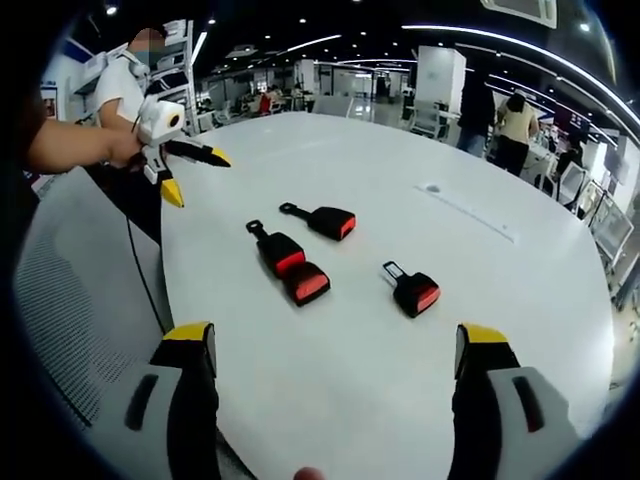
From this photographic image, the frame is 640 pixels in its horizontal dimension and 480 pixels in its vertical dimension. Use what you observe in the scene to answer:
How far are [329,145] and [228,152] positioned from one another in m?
0.441

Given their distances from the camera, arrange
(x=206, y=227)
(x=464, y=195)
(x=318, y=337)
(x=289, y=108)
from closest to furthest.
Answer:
1. (x=318, y=337)
2. (x=206, y=227)
3. (x=464, y=195)
4. (x=289, y=108)

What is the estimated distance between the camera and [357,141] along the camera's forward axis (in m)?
0.871

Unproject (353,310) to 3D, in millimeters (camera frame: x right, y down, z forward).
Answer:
(35, 90, 259)

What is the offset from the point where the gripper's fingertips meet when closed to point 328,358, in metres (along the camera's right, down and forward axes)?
(-0.002, 0.071, 0.085)

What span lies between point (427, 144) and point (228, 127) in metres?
1.418

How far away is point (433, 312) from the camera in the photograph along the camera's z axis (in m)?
0.250

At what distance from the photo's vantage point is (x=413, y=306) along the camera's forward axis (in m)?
0.240

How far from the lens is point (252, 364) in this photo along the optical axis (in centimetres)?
20.0

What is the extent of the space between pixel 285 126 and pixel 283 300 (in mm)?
1216

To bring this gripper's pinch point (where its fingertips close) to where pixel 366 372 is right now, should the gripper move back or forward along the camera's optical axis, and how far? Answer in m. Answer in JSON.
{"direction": "forward", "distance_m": 0.070}

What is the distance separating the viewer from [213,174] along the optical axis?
2.060 feet

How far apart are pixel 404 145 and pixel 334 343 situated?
0.916 metres

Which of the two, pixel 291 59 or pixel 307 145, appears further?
pixel 291 59

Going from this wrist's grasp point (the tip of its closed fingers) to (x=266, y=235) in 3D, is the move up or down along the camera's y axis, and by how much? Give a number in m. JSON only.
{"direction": "up", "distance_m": 0.069}

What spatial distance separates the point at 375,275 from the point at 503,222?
42.4 cm

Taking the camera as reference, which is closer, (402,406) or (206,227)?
(402,406)

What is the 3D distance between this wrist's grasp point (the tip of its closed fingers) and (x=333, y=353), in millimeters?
112

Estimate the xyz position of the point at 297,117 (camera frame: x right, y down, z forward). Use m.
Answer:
(-0.229, -0.969, 1.476)

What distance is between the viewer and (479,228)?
395 millimetres

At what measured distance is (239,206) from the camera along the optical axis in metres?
0.454

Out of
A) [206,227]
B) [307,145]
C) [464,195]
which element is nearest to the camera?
[206,227]

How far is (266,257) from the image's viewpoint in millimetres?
296

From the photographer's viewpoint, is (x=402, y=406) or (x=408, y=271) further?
(x=408, y=271)

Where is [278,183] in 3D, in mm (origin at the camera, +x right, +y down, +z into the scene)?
(-126, -148, 536)

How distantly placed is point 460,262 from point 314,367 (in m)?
0.291

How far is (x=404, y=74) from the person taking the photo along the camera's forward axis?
4292 mm
